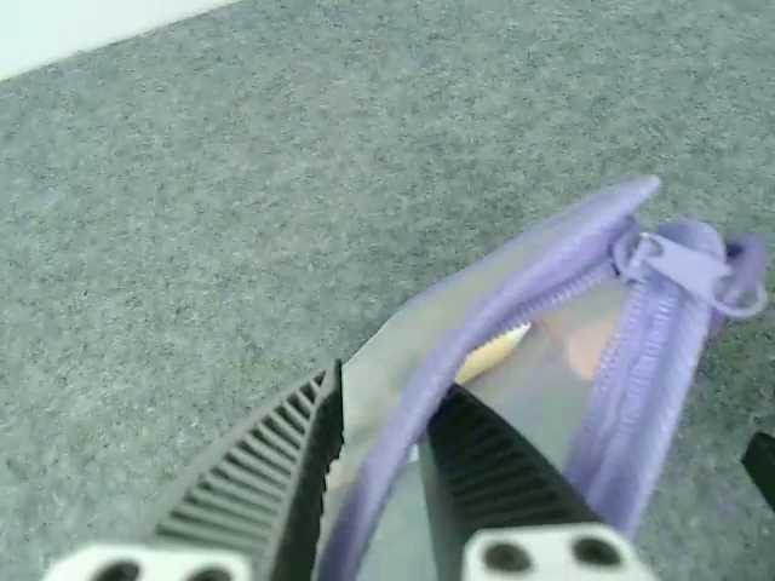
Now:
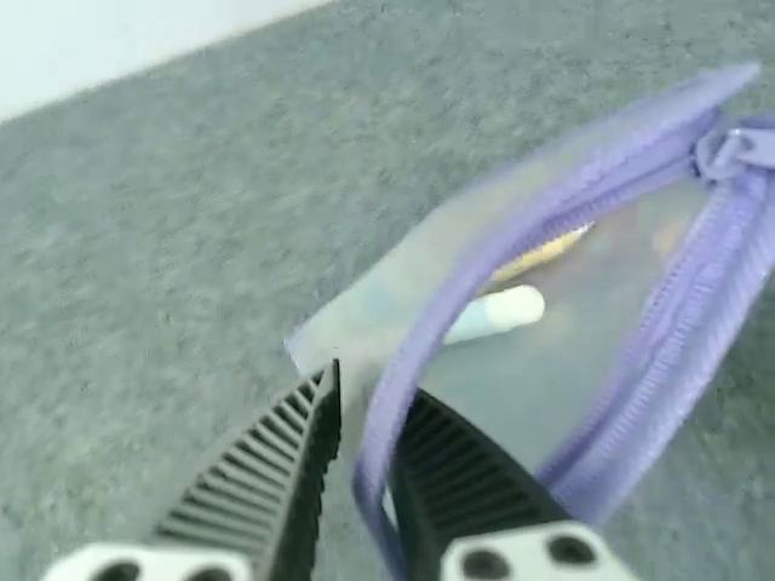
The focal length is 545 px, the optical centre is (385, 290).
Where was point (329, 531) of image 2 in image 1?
hidden
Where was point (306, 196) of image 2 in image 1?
[303, 170]
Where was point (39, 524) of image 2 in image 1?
[43, 476]
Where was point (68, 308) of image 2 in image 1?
[68, 271]
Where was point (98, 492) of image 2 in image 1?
[100, 447]
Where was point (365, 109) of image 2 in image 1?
[363, 85]
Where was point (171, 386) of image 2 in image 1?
[170, 350]
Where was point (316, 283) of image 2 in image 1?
[310, 257]
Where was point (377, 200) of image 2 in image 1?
[372, 177]
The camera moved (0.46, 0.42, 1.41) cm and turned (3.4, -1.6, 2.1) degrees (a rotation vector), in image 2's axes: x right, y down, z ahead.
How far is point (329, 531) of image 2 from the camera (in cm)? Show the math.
Same point in image 1: hidden, so can't triangulate
Depth ≈ 26.0 cm
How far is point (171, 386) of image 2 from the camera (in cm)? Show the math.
Same point in image 1: (170, 350)
Lens distortion: small
Corrected for the turn = (170, 350) rotated by (-3.4, 1.6, -2.1) degrees = (189, 390)
Shift in x = 189 - 171 = 18 px
Pixels from centre = 189 - 385 = -196 px
Depth = (focal length · move right - pixels from centre · move ahead) / shift = (545 · 0.46 - (-196) · 1.41) / 18 = (250.7 - (-276.36)) / 18 = 527.06 / 18 = 29.3 cm
